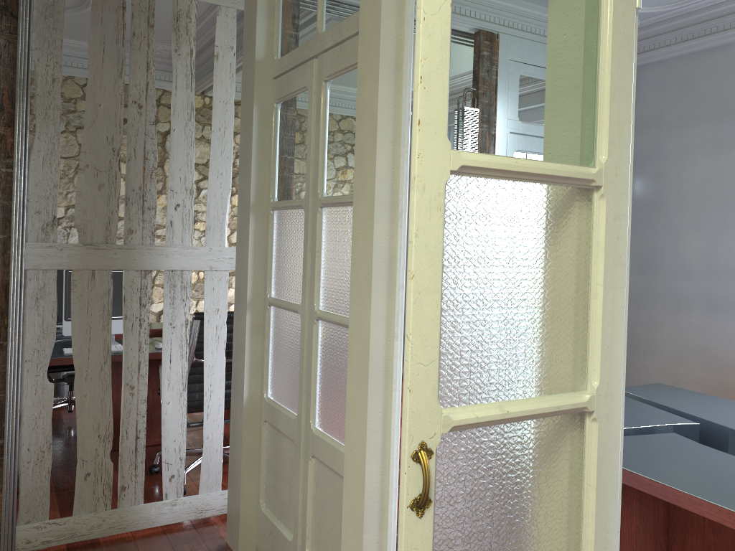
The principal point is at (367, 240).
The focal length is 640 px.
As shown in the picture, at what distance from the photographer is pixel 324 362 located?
2383mm

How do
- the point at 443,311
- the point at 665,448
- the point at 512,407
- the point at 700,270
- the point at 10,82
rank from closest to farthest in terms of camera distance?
1. the point at 443,311
2. the point at 512,407
3. the point at 665,448
4. the point at 10,82
5. the point at 700,270

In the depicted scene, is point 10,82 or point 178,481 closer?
point 10,82

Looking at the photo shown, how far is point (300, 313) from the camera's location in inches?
101

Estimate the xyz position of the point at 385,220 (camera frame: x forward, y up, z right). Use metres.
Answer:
(1.93, 0.06, 0.05)

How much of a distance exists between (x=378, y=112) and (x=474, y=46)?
0.85m

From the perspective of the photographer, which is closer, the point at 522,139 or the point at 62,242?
the point at 522,139

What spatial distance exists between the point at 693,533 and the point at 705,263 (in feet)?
6.74

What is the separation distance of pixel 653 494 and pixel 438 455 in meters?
1.55

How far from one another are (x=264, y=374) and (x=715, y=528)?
6.39ft

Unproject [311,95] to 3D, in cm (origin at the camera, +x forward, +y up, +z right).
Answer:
(252, 57, -22)

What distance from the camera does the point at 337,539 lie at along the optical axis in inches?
89.0

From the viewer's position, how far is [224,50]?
3229 millimetres

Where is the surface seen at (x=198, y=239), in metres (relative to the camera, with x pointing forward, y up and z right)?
(6.06, 0.01, -1.61)

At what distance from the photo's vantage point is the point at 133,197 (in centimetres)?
302

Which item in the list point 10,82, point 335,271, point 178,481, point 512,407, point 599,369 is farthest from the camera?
point 178,481

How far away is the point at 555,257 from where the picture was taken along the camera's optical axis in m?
1.18

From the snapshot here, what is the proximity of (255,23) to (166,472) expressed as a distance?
7.19 ft

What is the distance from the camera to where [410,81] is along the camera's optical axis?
77.1 inches

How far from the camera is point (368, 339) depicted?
192 centimetres

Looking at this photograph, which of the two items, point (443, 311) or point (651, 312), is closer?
point (443, 311)

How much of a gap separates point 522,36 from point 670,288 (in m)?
3.74

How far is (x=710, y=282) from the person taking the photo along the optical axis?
4.09 m
